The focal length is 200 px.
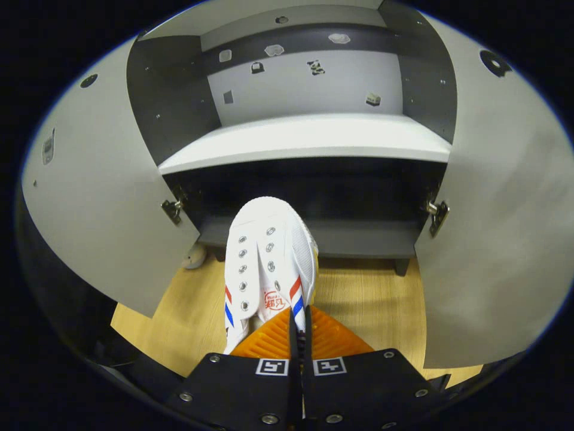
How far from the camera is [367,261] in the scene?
40.1 centimetres

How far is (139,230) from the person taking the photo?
235 mm

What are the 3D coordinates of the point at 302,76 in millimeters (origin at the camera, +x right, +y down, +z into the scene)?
(23, -294, 266)

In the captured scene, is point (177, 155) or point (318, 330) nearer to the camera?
point (318, 330)

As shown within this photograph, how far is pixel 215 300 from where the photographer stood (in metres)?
0.388

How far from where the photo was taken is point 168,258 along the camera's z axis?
11.73 inches

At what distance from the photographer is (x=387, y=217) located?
33.8 cm

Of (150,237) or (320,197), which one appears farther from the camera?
(320,197)

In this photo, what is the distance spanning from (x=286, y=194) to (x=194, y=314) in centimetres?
39.9

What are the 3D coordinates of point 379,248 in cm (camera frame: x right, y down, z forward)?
(15.7, 6.3, 29.2)

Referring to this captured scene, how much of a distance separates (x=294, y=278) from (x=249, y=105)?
384 mm

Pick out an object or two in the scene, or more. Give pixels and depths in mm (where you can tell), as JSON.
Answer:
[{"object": "shoe cabinet", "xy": [302, 134]}, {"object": "white shoe", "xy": [269, 257]}, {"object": "wooden floor", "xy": [369, 300], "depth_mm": 327}]

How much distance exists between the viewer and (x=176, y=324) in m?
0.338

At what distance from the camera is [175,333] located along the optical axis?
31.7cm

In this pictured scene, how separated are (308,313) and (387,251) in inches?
9.31

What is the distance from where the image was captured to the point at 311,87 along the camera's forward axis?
281mm

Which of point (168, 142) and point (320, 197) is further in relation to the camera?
point (320, 197)

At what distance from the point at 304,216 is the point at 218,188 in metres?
0.230
